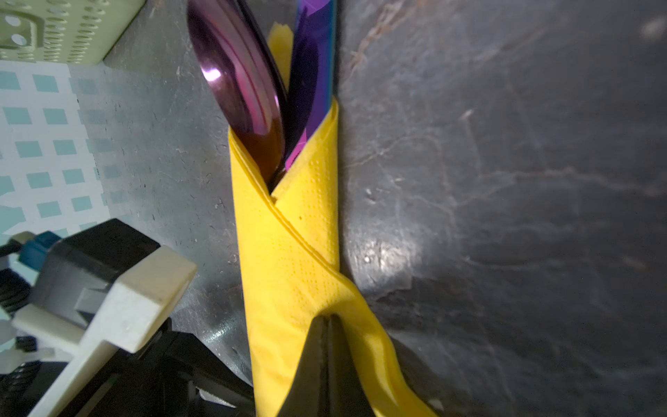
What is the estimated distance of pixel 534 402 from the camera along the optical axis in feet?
0.184

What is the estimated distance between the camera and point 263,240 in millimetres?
91

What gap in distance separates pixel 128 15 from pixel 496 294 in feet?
0.811

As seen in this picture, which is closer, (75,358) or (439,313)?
(439,313)

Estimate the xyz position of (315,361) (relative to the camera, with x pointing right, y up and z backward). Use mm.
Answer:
(-4, -46, -70)

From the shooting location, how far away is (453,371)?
0.068 m

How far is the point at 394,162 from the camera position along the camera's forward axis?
0.216ft

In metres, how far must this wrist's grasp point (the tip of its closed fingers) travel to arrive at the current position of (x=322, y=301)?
0.016

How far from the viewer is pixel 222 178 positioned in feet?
0.443

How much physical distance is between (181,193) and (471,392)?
204 mm

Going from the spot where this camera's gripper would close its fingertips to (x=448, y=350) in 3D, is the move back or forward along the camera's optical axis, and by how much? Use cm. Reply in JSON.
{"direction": "back", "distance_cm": 2.7}

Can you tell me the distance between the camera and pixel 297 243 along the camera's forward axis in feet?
0.273

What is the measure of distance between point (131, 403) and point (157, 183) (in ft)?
0.535

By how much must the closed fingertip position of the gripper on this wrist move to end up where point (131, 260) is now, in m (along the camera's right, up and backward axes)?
(-0.080, 0.027, -0.002)

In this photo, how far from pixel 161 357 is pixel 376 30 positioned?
19.0cm

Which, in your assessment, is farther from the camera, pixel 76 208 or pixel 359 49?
pixel 76 208

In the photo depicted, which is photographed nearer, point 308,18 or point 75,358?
point 308,18

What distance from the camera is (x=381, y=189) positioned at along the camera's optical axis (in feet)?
0.231

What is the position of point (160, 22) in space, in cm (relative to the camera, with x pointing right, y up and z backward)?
(-10.2, 10.2, -14.2)

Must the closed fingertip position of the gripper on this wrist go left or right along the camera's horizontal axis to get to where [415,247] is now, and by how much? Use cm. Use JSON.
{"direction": "right", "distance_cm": 2.7}

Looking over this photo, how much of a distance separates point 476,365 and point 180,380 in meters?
0.169

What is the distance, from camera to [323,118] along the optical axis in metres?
0.071

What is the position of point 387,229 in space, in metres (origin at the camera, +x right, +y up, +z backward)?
(0.019, -0.009, -0.072)

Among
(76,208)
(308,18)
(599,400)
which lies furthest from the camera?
(76,208)

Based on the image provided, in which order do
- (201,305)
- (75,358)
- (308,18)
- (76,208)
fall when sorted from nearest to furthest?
(308,18)
(75,358)
(201,305)
(76,208)

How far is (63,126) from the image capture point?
1.653 ft

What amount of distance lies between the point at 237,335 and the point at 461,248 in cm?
17.1
